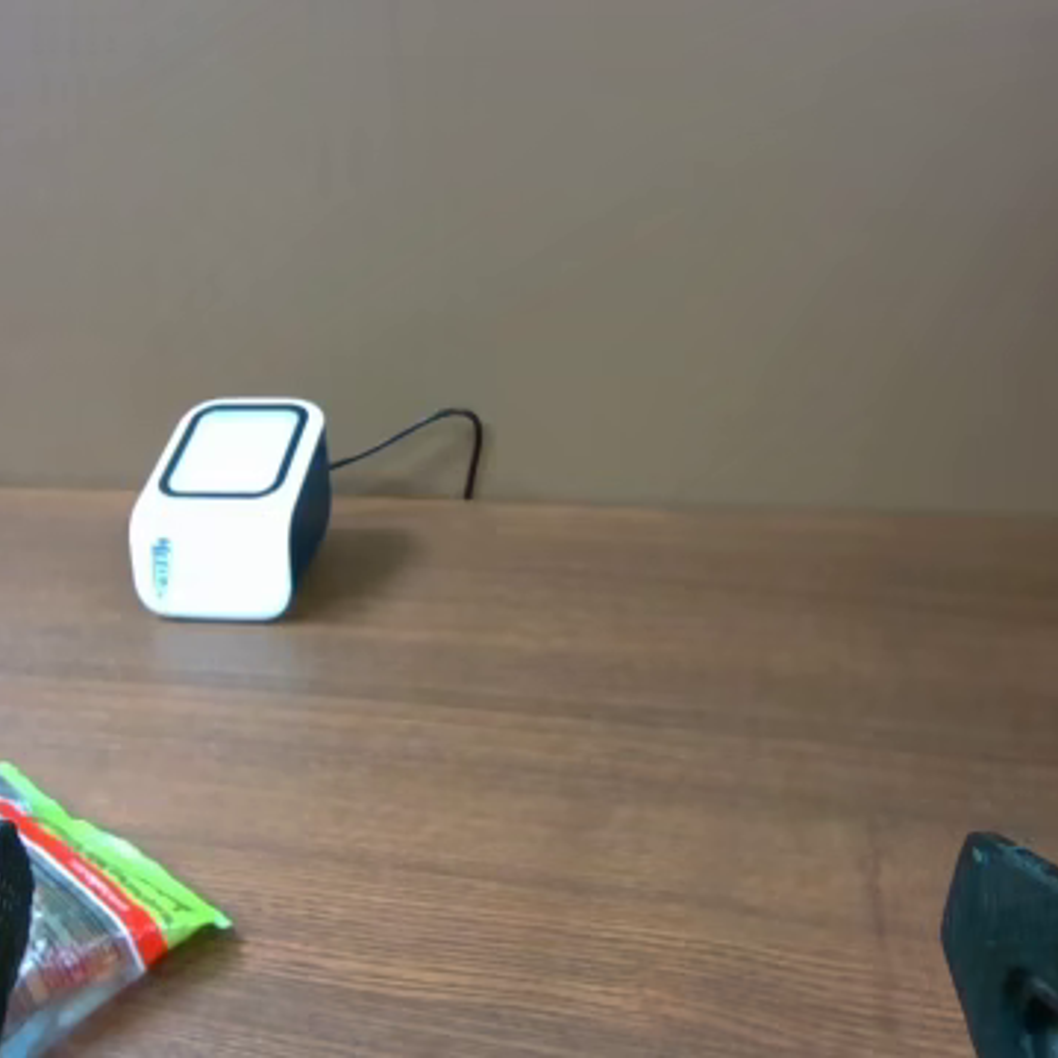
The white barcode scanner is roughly 10cm across.
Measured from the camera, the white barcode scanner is 50cm away.
